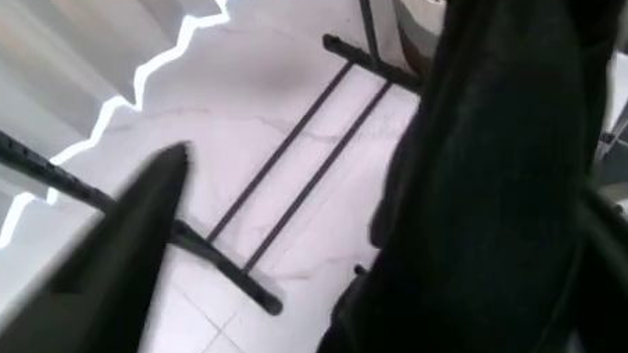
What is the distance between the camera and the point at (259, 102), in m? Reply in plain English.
Around 1.37m.

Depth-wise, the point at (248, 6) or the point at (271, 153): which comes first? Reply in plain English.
The nearer one is the point at (271, 153).

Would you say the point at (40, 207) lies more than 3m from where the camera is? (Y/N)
N

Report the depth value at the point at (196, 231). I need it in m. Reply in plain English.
1.24m.

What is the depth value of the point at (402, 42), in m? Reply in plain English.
Looks like 1.24m.

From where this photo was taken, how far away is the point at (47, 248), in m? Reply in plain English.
Somewhere near 1.32m.

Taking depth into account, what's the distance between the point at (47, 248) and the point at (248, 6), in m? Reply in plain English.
Estimated: 0.99m.

